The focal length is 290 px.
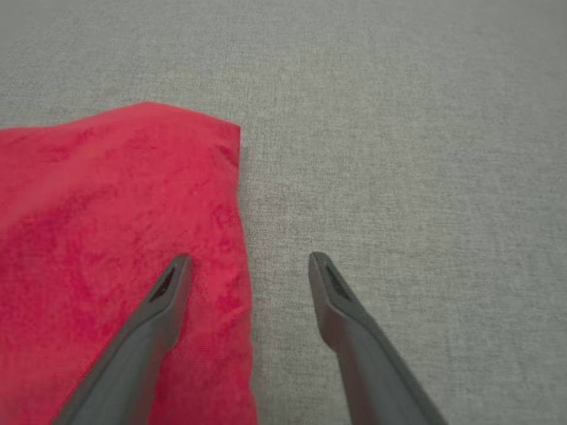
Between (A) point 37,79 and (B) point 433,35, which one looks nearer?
(A) point 37,79

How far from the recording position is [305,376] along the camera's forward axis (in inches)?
4.30

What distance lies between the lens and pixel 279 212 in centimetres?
14.1

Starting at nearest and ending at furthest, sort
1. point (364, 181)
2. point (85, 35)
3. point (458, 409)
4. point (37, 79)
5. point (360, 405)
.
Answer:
1. point (360, 405)
2. point (458, 409)
3. point (364, 181)
4. point (37, 79)
5. point (85, 35)

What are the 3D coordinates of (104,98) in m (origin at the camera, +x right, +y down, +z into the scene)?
(-0.111, -0.071, 0.173)

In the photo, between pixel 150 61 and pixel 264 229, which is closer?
pixel 264 229

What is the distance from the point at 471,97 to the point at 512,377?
6.37 inches

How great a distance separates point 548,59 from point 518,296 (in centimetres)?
20.8

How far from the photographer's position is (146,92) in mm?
178

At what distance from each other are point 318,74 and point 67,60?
17.6cm

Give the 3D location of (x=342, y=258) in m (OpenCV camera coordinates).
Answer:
(0.026, 0.021, 0.133)

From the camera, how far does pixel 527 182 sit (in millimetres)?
168

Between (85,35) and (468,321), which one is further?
(85,35)

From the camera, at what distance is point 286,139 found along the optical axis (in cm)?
16.5

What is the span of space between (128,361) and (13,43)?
0.284 metres

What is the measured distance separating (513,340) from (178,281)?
0.446 ft

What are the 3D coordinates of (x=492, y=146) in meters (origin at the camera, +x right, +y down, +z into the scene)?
(0.116, -0.037, 0.179)

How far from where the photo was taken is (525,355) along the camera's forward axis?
0.123 m

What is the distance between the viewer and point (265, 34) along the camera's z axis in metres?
0.222

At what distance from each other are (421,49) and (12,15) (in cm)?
34.5

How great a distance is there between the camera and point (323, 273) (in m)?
0.094

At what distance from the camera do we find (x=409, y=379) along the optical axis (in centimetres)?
6.2

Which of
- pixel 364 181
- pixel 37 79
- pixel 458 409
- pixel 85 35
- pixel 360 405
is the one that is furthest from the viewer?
pixel 85 35
